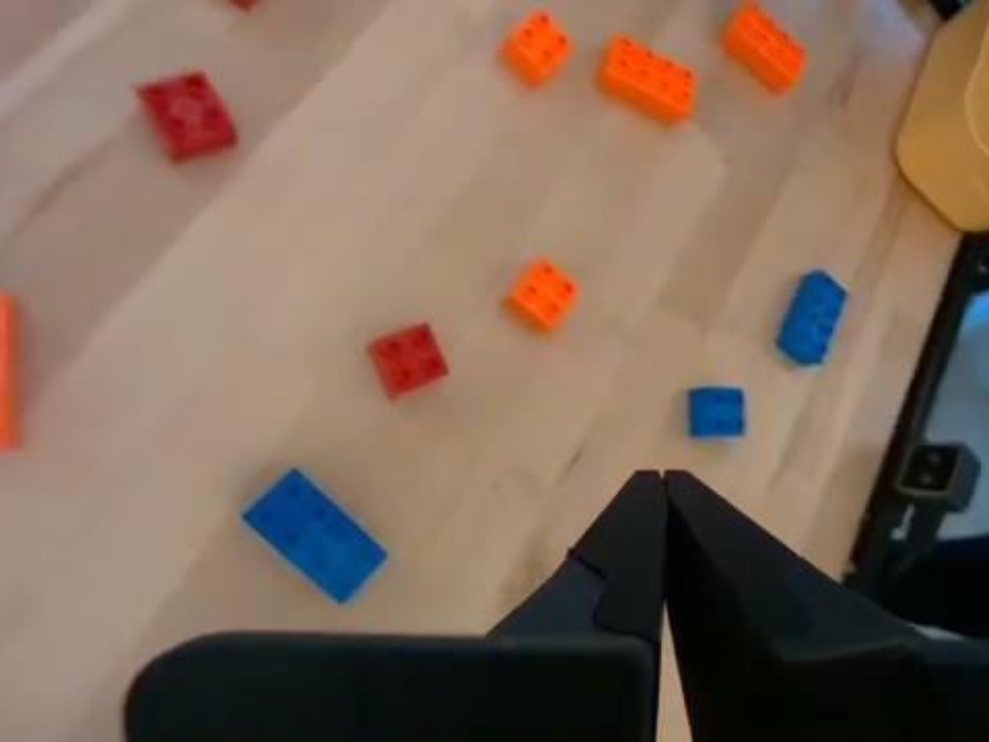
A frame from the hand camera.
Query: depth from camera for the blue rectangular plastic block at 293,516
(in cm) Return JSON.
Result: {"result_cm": 31.4}
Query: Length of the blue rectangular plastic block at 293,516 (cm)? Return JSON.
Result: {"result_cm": 6.2}
